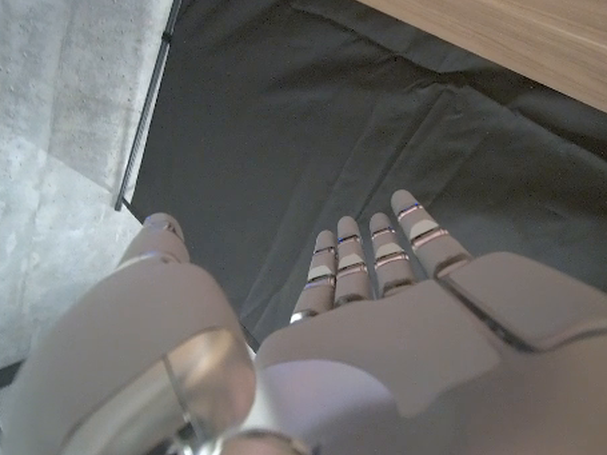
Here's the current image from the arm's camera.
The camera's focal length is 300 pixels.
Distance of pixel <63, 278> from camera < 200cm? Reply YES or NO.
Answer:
YES.
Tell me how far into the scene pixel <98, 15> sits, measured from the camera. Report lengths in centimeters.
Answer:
81.6cm.
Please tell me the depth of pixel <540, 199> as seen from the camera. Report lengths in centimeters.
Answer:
50.2cm.
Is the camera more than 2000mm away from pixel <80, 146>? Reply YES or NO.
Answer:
NO.
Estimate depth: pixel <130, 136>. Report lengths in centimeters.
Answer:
105.8cm.
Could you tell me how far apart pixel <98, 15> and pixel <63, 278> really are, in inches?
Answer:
34.4in.
